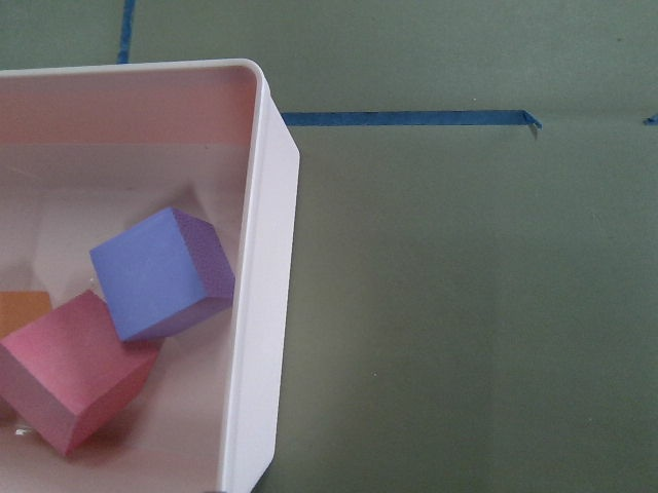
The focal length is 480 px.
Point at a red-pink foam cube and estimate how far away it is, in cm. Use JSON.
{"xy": [69, 375], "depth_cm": 27.5}
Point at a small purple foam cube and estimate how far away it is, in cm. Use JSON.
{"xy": [166, 274], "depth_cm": 28.4}
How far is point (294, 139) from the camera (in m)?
0.348
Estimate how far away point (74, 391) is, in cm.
27.1
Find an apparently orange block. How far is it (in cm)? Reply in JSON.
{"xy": [22, 307], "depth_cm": 34.2}
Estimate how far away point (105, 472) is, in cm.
29.6
